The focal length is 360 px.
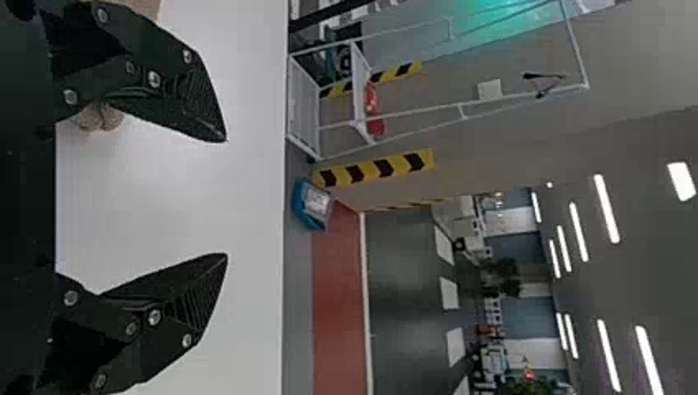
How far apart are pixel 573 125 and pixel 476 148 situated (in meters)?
0.478

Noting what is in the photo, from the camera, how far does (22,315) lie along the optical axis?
9.7 centimetres

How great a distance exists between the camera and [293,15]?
2428 mm

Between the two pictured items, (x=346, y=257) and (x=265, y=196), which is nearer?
(x=265, y=196)

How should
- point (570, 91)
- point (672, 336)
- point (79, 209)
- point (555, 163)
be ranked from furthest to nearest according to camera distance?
point (672, 336), point (555, 163), point (570, 91), point (79, 209)

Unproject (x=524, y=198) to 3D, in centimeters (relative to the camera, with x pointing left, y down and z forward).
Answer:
(-556.2, 7.8, 1165.4)

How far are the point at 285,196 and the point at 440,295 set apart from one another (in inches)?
183.30

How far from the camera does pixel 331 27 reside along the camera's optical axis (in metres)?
2.673

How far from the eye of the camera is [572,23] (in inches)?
77.03

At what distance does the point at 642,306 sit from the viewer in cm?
463.9

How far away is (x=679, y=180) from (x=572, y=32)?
94.02 inches

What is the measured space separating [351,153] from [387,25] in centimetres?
95.0

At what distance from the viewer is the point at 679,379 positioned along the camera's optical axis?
4008 millimetres

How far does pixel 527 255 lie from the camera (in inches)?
480.58

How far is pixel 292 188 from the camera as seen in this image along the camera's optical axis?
211.1cm

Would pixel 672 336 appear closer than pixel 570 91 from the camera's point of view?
No

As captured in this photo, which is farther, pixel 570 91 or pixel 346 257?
pixel 346 257

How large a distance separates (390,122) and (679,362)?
4.431 m

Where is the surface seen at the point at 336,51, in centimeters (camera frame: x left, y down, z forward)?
(12.8, -104.8, 259.4)

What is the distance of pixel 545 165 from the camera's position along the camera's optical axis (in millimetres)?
2179

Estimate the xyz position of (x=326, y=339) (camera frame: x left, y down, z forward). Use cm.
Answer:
(17.1, 89.6, 222.0)

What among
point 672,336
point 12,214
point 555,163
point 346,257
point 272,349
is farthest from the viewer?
point 672,336

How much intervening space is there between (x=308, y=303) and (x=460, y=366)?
5707mm
